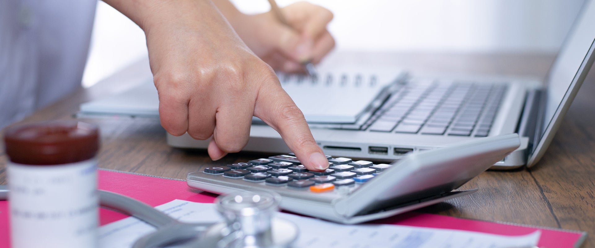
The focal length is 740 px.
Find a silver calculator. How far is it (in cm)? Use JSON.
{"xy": [360, 179], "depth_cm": 39.7}
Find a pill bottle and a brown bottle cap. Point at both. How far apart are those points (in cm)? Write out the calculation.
Pill bottle: pixel (53, 184), depth ≈ 30.0 cm
Brown bottle cap: pixel (52, 143), depth ≈ 29.6 cm
Offset in the image plane ≈ 1.7 cm
Depth offset = 30.0 − 29.6 = 0.4 cm
Distance = √(offset in the image plane² + depth offset²) = √(1.7² + 0.4²) = 1.7 cm
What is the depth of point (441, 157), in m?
0.34
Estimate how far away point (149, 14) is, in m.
0.49
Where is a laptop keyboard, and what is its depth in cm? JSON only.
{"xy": [439, 110], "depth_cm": 60.5}
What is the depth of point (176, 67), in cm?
46.0
